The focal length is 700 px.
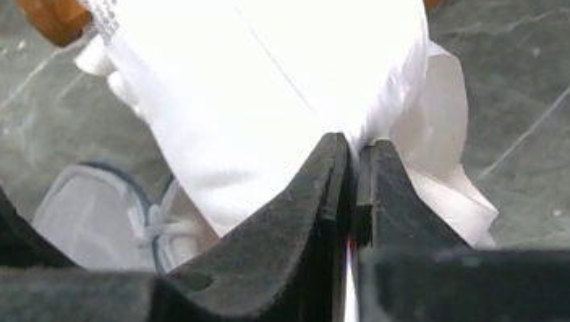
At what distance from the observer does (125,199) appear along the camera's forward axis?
0.415 metres

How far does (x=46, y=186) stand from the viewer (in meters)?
0.523

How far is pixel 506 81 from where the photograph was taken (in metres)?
0.455

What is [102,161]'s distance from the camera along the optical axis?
51.8 centimetres

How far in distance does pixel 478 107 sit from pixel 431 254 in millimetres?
442

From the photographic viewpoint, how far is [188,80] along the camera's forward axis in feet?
0.587

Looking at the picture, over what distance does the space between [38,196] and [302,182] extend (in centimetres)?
44.0

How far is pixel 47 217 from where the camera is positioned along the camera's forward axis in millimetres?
493

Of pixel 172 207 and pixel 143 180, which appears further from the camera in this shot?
pixel 143 180

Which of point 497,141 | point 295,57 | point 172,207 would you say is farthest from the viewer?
point 497,141

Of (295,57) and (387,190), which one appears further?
(295,57)

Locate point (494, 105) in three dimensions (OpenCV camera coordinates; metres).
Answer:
(0.140, -0.036, 0.454)

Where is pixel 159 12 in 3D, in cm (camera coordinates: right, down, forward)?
(-3.1, -3.8, 18.0)

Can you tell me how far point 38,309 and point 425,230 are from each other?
64 millimetres

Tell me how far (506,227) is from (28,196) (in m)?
0.328

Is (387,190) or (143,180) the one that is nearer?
(387,190)

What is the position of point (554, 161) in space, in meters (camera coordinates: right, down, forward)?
(0.174, 0.001, 0.439)

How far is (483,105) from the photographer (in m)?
0.456

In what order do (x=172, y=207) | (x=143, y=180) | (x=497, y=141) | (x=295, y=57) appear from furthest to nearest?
1. (x=143, y=180)
2. (x=497, y=141)
3. (x=172, y=207)
4. (x=295, y=57)

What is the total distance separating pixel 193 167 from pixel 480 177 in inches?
11.91

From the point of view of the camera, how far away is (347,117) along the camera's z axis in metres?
0.157

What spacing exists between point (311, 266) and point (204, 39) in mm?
102

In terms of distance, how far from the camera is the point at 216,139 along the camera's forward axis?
0.179m
